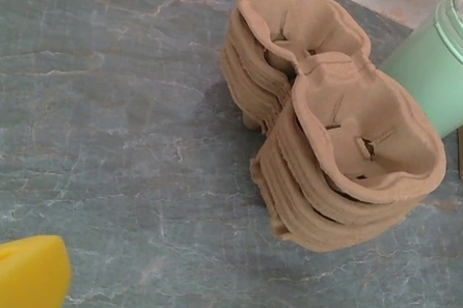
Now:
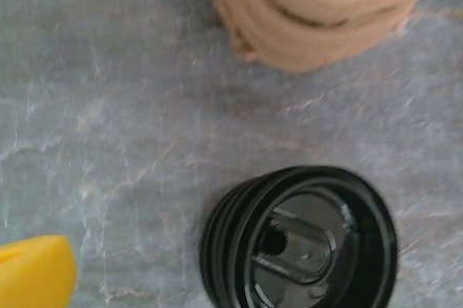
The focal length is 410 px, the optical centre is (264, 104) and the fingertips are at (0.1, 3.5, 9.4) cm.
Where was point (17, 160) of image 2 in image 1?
[90, 305]
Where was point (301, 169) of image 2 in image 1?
out of view
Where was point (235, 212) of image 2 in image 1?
out of view
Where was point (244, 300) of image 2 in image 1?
out of view
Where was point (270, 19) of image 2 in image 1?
[305, 214]
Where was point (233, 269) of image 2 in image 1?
out of view
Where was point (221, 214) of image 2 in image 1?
out of view
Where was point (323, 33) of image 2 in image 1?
[343, 229]
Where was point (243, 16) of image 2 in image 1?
[284, 207]
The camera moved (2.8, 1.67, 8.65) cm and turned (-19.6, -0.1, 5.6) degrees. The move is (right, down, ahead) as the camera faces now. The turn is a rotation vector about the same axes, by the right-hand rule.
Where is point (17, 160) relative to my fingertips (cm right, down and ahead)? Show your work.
Same point in image 1: (90, 305)
Lens distortion: small
Corrected for the turn = (90, 305) rotated by (19.6, 0.1, -5.6) degrees = (120, 165)
Parallax in x = 120 - 17 = 103 px
Pixels from centre = 120 - 264 = -144 px
Depth = (focal length * move right - pixels from centre * move ahead) / parallax = (410 * 2.8 - (-144) * 8.65) / 103 = (1148 - (-1245.6)) / 103 = 2393.6 / 103 = 23.2 cm
Right of the camera: about -14.2 cm
Down from the camera: about 3.2 cm
Offset = (right, down, depth) - fingertips = (-14.2, 3.2, 23.2) - (0.1, 3.5, 9.4) = (-14.3, -0.3, 13.8) cm
Between the fingers? no
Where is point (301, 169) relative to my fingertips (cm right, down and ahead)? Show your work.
Same point in image 1: out of view, so can't triangulate
Depth: about 20.5 cm
Right of the camera = (x - centre x) * depth / focal length = (301 - 264) * 20.5 / 410 = 1.9 cm
Down from the camera = (y - centre y) * depth / focal length = (169 - 104) * 20.5 / 410 = 3.2 cm
Offset = (right, down, depth) - fingertips = (1.9, 3.2, 20.5) - (0.1, 3.5, 9.4) = (1.8, -0.3, 11.1) cm
Between the fingers? no
